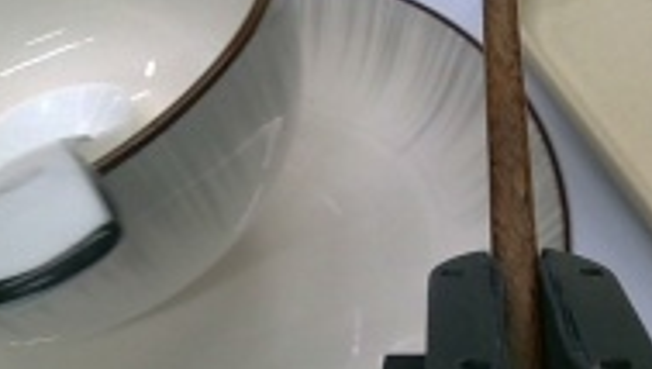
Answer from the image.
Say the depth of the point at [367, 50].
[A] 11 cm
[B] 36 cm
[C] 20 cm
C
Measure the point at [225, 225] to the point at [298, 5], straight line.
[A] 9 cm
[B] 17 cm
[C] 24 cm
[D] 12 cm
A
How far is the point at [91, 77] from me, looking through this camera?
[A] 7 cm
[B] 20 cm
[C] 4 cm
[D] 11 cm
B
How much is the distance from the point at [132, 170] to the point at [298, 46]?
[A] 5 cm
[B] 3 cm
A
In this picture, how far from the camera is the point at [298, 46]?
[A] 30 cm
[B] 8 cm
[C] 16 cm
C
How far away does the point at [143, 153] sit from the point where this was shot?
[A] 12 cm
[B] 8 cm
A
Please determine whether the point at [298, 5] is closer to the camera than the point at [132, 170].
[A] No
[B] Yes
A
